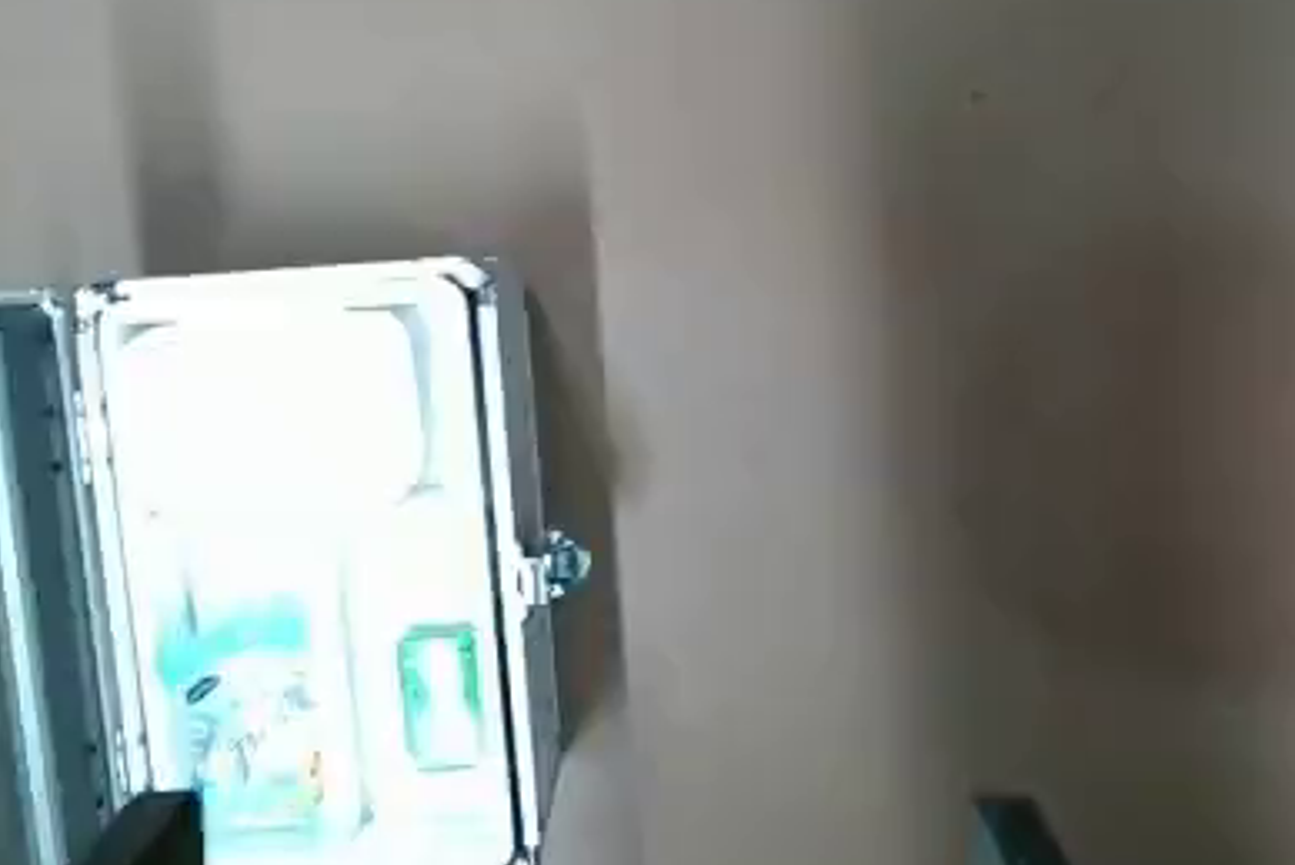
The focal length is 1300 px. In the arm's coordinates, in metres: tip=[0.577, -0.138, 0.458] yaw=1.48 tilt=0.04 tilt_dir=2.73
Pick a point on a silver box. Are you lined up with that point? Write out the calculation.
Silver box: pixel (275, 469)
Spot straight below the gripper: (649, 421)
Gap right in the picture ≈ -0.145 m
Gap up in the picture ≈ -0.007 m
Picture right, in the arm's axes = (cos(yaw), sin(yaw)) = (cos(1.48), sin(1.48)) = (0.091, 0.996)
Picture up, in the arm's axes = (-sin(yaw), cos(yaw)) = (-0.996, 0.091)
Move = gap right × picture right + gap up × picture up = -0.145 × (0.091, 0.996) + (-0.007) × (-0.996, 0.091) = (-0.006, -0.145) m
Goal = tip + move = (0.577, -0.138) + (-0.006, -0.145) = (0.571, -0.283) m
Length of the move = √((-0.006)² + (-0.145)²) = 0.145 m
Lined up (within 0.02 m)? 0.145 ≥ 0.02, so no
